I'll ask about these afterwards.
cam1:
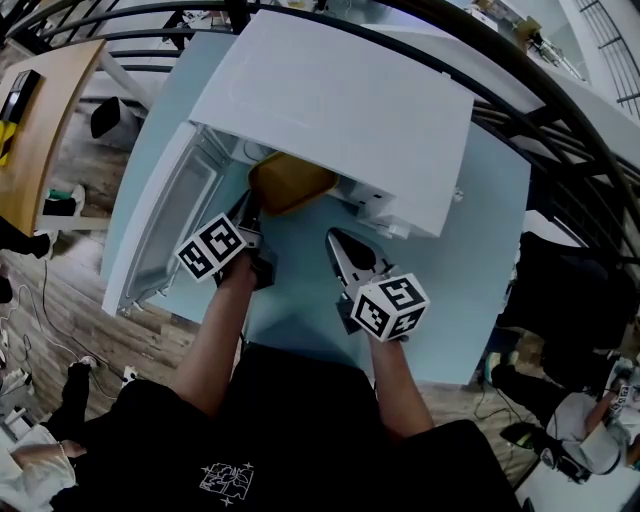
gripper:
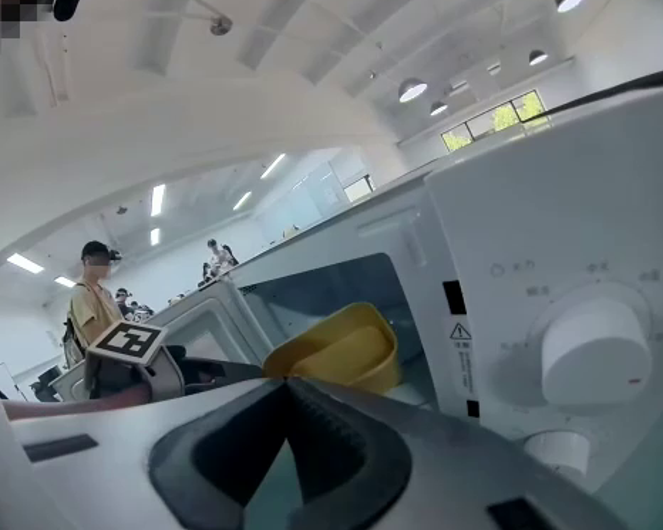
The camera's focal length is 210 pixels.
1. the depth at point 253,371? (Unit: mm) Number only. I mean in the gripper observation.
216
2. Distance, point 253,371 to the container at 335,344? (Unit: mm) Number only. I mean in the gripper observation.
108
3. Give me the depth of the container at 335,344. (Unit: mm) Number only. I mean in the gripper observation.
270
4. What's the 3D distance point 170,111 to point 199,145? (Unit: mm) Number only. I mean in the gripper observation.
558
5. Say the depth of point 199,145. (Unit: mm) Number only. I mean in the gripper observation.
1853
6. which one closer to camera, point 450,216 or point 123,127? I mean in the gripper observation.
point 450,216
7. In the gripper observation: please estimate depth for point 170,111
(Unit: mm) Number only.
1628
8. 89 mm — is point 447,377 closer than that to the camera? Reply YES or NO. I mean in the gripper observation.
NO
